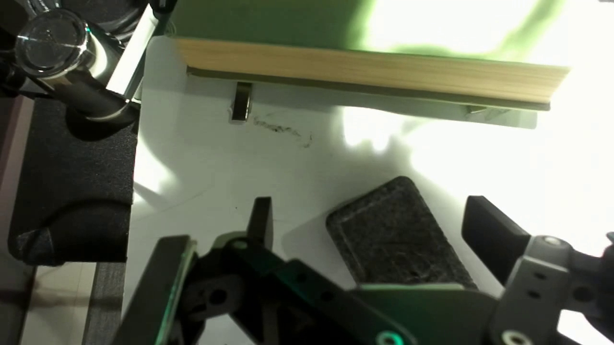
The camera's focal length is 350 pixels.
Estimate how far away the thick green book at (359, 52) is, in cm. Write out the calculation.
Real span ~ 20.3 cm
Endpoints: (182, 52), (566, 52)
Span in pixels = 566 - 182 = 384 px
Depth = focal length * real span / span in pixels = 350 * 20.3 / 384 = 18.5 cm
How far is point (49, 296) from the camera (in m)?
1.207
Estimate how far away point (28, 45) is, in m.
0.241
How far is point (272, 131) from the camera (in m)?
0.231
